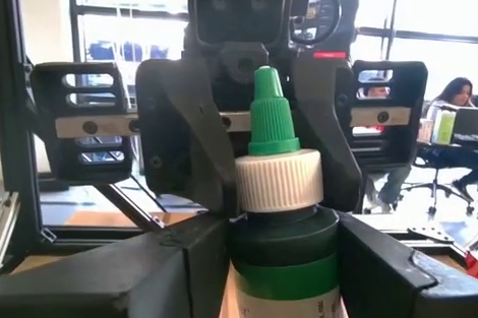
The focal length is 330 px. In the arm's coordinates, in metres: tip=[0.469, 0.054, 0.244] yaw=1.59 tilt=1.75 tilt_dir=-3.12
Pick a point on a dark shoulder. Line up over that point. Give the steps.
Dark shoulder: at (282, 237)
Going straight down, the gripper lands at: (283, 221)
Gap right in the image ≈ -0.003 m
Gap up in the image ≈ -0.023 m
Image right, in the arm's axes = (cos(yaw), sin(yaw)) = (cos(1.59), sin(1.59)) = (-0.019, 1.000)
Image up, in the arm's axes = (-sin(yaw), cos(yaw)) = (-1.000, -0.019)
Move = gap right × image right + gap up × image up = -0.003 × (-0.019, 1.000) + (-0.023) × (-1.000, -0.019) = (0.023, -0.003) m
Goal = tip + move = (0.469, 0.054) + (0.023, -0.003) = (0.492, 0.051) m
Distance to move = √(0.023² + (-0.003)²) = 0.023 m
Lined up to begin with (within 0.02 m)? 0.023 ≥ 0.02, so no
